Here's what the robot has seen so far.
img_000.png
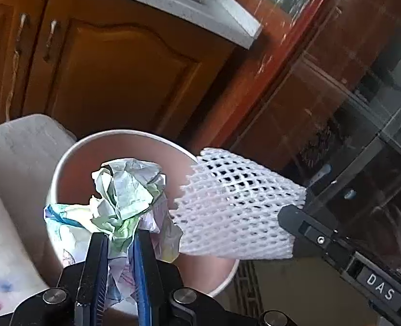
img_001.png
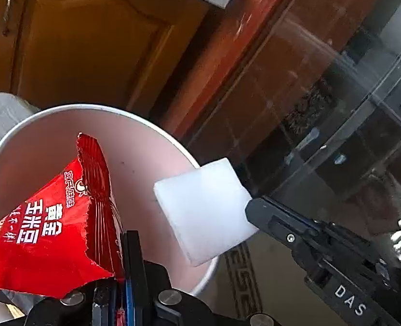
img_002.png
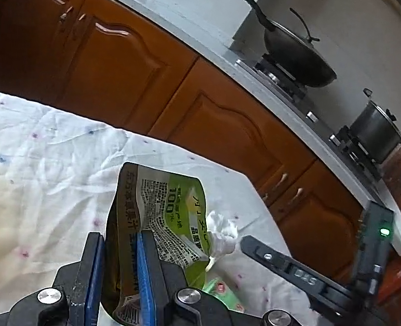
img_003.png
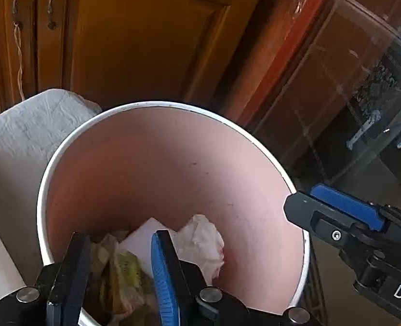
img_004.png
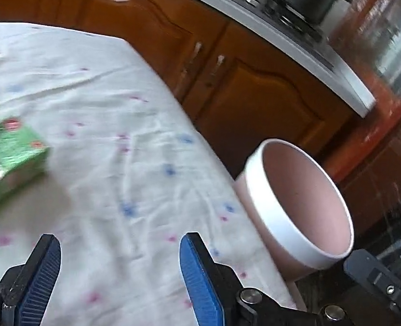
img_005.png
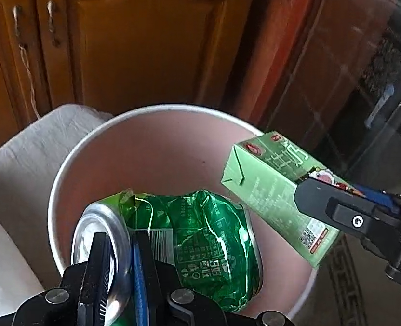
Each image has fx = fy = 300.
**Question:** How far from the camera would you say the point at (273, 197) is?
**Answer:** 6.3 inches

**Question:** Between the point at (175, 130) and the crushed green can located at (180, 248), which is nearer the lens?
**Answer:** The crushed green can located at (180, 248)

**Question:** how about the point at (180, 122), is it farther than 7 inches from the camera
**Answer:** Yes

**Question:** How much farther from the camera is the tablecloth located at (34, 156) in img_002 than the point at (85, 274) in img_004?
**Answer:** 3.6 inches

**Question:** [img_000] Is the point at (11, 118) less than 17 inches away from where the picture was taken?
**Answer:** No

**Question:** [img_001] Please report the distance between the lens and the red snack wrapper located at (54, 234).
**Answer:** 3.3 inches

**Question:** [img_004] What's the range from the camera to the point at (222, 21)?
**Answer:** 27.8 inches

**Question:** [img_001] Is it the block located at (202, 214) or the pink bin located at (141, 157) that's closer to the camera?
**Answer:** The block

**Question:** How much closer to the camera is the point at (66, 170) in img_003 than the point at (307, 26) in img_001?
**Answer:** 11.4 inches

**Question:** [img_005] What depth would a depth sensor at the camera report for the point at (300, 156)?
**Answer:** 7.0 inches

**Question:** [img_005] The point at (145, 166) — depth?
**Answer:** 11.3 inches

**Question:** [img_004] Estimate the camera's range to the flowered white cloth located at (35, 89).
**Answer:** 10.8 inches

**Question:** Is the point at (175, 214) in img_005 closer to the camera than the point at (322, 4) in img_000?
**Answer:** Yes

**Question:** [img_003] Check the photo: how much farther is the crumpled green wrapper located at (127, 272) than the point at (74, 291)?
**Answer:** 7.6 inches

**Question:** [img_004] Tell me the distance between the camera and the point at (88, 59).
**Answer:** 13.9 inches

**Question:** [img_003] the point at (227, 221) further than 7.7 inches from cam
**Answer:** Yes

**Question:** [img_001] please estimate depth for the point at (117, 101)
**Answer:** 29.6 inches

